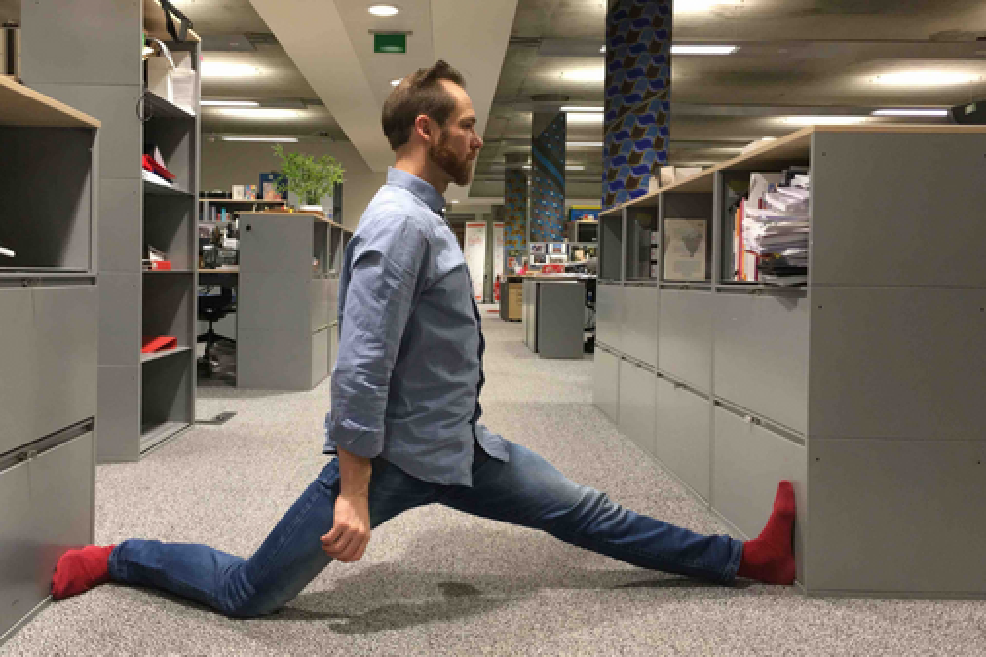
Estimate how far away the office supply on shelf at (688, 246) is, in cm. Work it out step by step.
Edge pixels: (685, 218), (685, 281)
Real size ≈ 25.7 cm
Size in pixels = 281 - 218 = 63 px
Focal length ≈ 830 px
Distance from the camera = focal length × real size / size in pixels = 830 × 25.7 / 63 = 338.6 cm
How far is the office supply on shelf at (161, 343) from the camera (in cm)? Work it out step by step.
Edge pixels: (141, 348), (177, 339)
Real size ≈ 17.2 cm
Size in pixels = √((177 - 141)² + (348 - 339)²) = 37 px
Distance from the camera = focal length × real size / size in pixels = 830 × 17.2 / 37 = 385.8 cm
